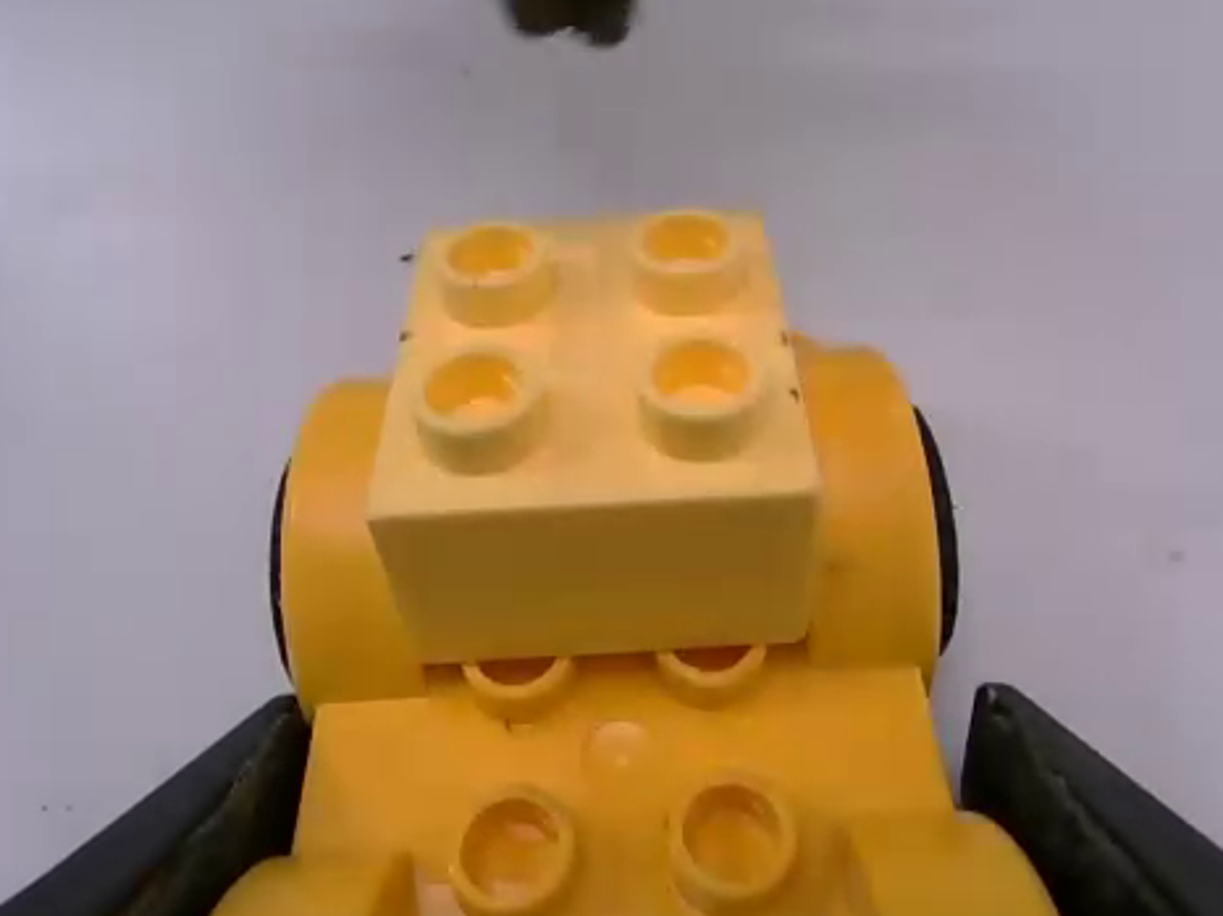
- the paler yellow block measured width: 3.1 cm.
- measured depth of the paler yellow block: 7.4 cm.
- Euclidean the black wheel at pixel (946, 534)–the paler yellow block at pixel (599, 573): 3.7 cm.
